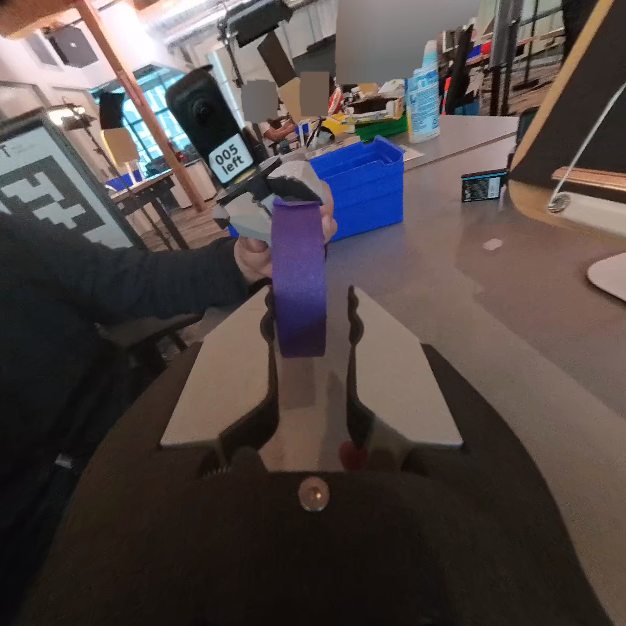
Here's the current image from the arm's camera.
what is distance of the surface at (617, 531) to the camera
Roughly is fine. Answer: 12 cm.
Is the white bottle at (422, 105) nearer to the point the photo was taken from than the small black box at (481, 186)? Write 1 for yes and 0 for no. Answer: 0
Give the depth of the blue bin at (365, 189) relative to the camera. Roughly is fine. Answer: 39 cm.
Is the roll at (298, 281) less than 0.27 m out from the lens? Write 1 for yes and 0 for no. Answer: 1
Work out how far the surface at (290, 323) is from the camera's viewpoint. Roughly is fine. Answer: 13 cm.
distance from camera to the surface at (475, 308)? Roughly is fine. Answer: 25 cm.
